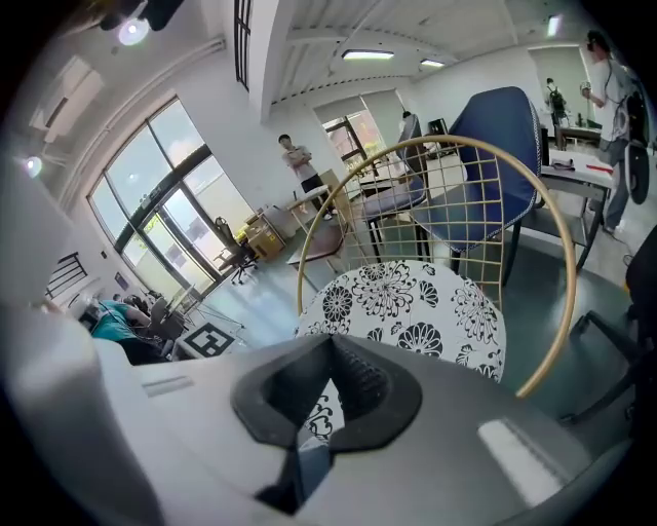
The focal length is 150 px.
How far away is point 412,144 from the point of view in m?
0.249

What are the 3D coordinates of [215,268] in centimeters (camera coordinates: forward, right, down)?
(322.7, -278.9, 19.8)

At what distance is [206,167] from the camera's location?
2.461 metres

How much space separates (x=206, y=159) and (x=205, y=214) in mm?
1170

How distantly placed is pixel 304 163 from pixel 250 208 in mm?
1543

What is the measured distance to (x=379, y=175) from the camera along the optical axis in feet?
4.299

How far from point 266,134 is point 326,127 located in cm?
146.1

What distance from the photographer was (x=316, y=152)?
9.823 feet

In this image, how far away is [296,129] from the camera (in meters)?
2.677

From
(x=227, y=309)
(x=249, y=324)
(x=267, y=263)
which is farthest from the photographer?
(x=267, y=263)

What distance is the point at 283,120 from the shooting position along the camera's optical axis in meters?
2.514

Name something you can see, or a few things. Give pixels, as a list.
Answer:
- cushion (411,299)

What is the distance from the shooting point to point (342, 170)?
3322 mm

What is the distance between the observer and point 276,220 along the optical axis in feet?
9.438

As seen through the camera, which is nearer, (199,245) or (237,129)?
(237,129)

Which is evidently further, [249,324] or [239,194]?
[239,194]

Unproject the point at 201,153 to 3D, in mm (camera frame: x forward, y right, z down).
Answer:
(2278, -2685, -2216)

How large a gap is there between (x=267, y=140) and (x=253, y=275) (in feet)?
8.892
